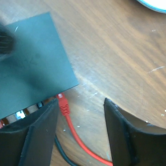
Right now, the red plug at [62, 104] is 4.4 cm from the gripper tips.
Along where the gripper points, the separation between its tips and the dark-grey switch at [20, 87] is 2.1 cm.
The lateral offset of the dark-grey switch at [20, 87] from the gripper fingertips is 7.3 cm to the left.
